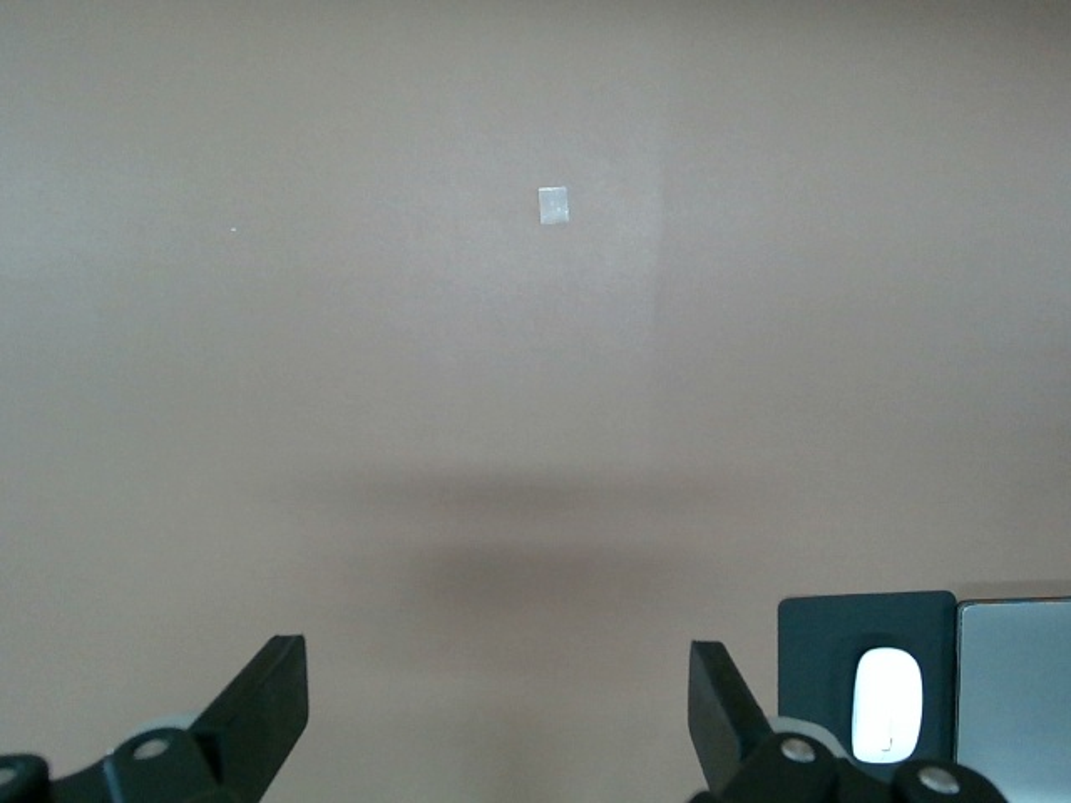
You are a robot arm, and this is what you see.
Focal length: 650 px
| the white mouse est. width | 6 centimetres |
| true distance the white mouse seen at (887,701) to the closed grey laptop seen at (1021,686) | 12 centimetres |
